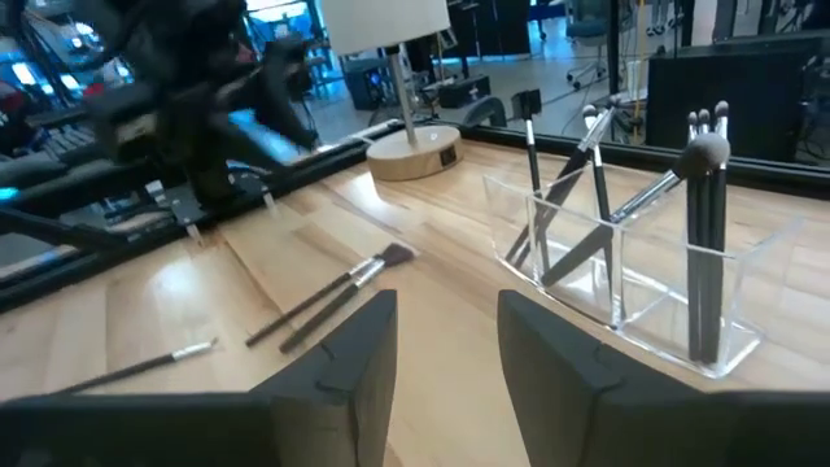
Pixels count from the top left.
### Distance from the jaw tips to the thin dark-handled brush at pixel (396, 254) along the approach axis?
0.272 meters

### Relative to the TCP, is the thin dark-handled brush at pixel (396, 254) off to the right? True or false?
false

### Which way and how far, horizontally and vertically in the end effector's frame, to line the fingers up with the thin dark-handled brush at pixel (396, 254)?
left: 0.026 meters / down: 0.102 meters

